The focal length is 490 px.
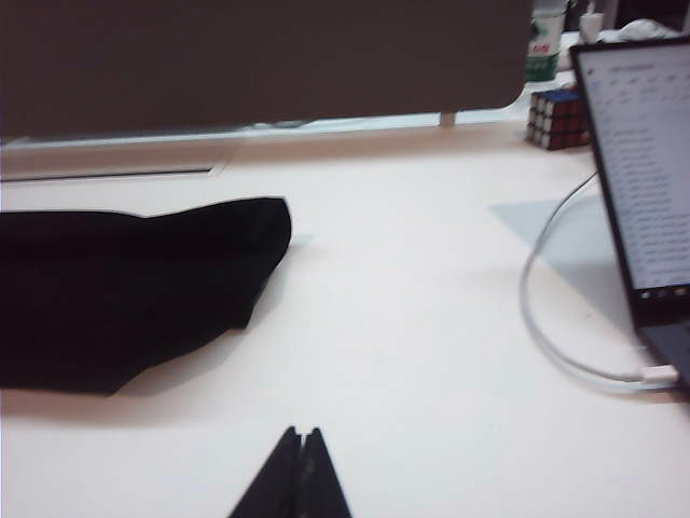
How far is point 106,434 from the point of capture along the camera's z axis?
285 mm

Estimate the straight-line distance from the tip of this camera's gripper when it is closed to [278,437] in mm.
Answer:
192

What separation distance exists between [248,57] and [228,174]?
0.531 feet

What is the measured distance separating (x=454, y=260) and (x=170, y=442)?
25.7 cm

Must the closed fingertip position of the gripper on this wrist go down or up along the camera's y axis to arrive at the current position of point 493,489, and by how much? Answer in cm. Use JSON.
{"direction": "down", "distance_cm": 7.6}

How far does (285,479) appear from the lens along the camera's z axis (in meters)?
0.082

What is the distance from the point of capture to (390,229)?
0.474 metres

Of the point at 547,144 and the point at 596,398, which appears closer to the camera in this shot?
the point at 596,398

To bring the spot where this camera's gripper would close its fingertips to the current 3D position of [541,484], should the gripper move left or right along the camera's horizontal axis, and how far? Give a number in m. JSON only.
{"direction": "right", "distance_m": 0.102}

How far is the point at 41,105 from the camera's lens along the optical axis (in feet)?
2.313

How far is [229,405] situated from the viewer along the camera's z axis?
0.297m

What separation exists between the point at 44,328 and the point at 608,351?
1.248 feet

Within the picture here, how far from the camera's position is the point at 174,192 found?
58.5 centimetres

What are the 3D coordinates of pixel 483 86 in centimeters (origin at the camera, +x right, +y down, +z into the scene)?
(18.0, -23.2, 66.9)

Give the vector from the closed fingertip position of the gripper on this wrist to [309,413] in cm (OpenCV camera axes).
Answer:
(-1.5, 5.4, 19.2)

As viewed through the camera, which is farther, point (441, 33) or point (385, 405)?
point (441, 33)

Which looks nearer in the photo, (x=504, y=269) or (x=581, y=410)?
(x=581, y=410)

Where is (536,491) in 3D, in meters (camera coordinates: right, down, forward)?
(0.089, 0.113, 0.238)

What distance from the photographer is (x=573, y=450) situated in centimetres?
25.6

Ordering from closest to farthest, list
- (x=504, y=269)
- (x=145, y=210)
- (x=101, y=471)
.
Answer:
(x=101, y=471)
(x=504, y=269)
(x=145, y=210)

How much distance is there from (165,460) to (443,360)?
0.569 ft

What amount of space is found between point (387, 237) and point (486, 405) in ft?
0.683

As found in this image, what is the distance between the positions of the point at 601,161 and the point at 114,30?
0.612 m

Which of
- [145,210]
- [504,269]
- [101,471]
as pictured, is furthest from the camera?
[145,210]

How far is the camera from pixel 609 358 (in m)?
0.310

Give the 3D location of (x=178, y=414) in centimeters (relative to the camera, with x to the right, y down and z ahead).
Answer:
(-10.3, 9.4, 29.3)

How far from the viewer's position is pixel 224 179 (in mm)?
612
